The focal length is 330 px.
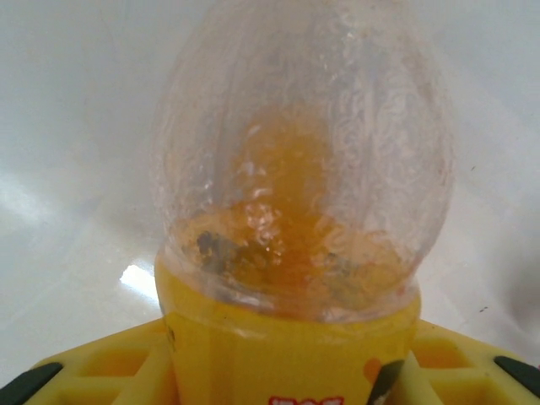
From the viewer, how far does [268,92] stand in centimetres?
10.6

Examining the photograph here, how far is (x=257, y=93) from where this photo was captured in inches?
4.16

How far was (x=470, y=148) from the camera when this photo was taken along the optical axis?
0.373ft

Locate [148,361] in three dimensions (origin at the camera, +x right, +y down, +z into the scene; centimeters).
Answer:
(-2.4, 3.2, 6.5)

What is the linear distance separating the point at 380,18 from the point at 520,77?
51 mm

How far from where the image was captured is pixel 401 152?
0.114 metres

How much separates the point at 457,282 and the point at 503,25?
8.8cm

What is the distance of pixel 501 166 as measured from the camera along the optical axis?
11.5 centimetres

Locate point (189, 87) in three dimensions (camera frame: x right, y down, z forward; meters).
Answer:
(-0.026, -0.037, 0.106)

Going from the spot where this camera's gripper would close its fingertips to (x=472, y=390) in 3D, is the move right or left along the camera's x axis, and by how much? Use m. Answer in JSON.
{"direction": "right", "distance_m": 0.033}

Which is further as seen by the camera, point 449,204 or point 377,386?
point 449,204

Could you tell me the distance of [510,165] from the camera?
11.5 centimetres

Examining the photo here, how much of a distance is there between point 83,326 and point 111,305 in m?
0.014

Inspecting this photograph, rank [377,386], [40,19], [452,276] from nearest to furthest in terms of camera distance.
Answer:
[377,386]
[40,19]
[452,276]

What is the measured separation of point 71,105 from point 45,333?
0.271 ft

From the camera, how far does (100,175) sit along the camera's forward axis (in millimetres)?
110

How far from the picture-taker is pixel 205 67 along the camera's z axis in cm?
10.5

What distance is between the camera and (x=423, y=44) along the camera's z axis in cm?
10.6

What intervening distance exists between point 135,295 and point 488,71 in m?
0.143

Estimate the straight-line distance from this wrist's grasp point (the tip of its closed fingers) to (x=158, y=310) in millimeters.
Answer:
50

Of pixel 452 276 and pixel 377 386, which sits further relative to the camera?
pixel 452 276

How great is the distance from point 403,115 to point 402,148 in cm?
1.1

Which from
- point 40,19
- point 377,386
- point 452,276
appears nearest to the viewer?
point 377,386

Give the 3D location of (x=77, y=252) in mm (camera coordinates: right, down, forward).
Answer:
(-67, 18, 115)

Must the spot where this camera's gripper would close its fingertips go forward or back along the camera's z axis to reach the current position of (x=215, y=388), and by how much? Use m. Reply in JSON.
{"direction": "back", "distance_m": 0.040}

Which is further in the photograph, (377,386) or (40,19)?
(40,19)

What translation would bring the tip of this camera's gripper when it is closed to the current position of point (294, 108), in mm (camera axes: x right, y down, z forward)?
(6, -65, 12)
